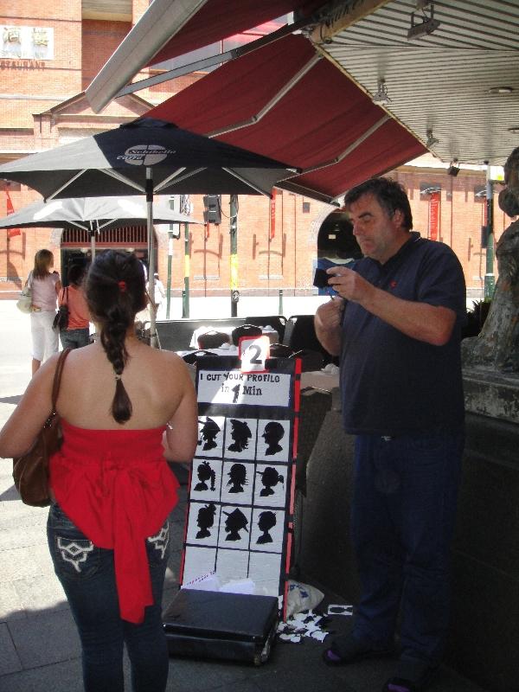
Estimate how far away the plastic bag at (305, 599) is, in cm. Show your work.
Edge pixels: (286, 598), (324, 598)
Physical span ≈ 19.4 cm
Span in pixels = 324 - 286 = 38 px
Focal length ≈ 730 px
Depth = focal length * physical span / span in pixels = 730 * 19.4 / 38 = 372.7 cm
